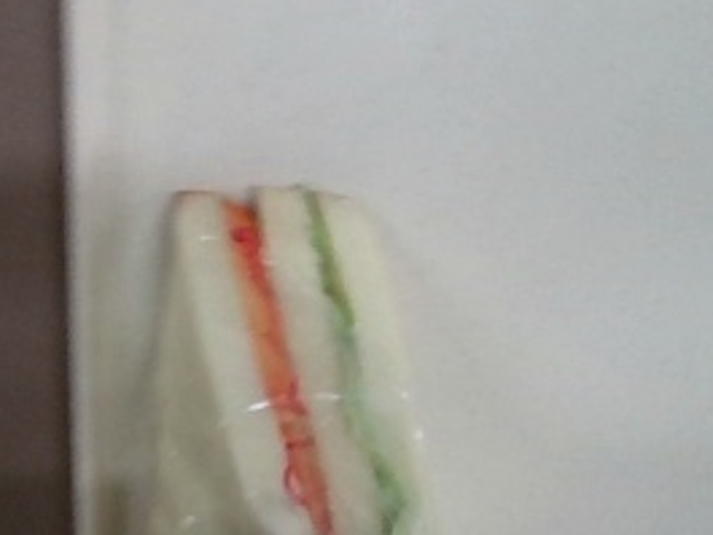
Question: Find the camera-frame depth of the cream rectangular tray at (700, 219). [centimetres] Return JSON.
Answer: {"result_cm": 29.3}

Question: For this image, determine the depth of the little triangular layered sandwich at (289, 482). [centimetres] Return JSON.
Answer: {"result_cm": 20.7}

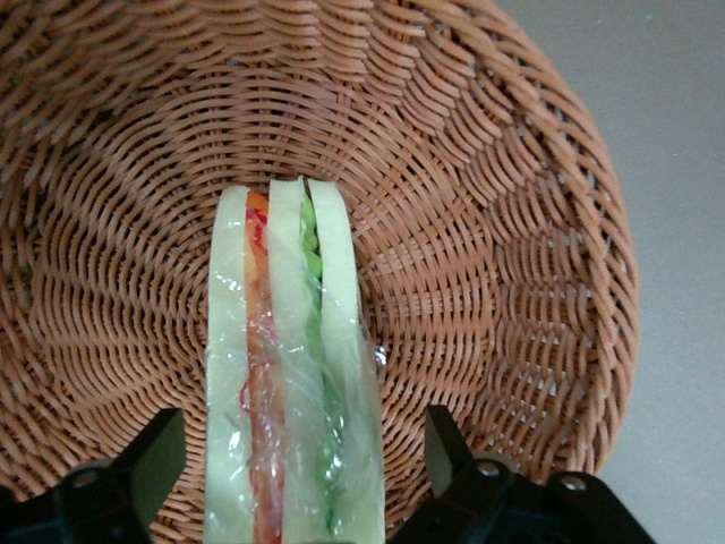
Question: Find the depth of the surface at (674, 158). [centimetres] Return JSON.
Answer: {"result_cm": 19.6}

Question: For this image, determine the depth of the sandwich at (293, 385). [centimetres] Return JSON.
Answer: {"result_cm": 12.9}

